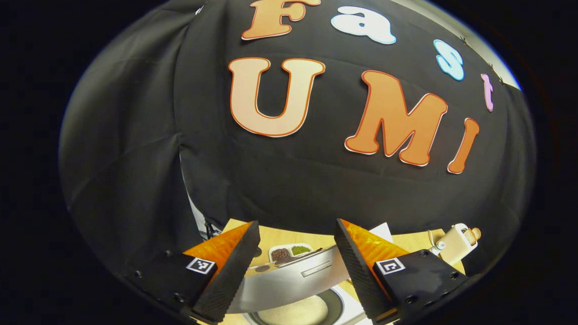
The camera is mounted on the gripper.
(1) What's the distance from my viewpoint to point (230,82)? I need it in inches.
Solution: Its depth is about 18.6 inches.
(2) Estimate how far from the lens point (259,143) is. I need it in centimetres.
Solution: Depth: 55.5 centimetres.
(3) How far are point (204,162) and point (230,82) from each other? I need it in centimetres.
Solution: Roughly 41.0 centimetres in a straight line.
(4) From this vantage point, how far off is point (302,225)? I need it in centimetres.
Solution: Point (302,225) sits about 69.6 centimetres away.
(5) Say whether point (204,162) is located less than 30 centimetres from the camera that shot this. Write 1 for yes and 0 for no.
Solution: 0
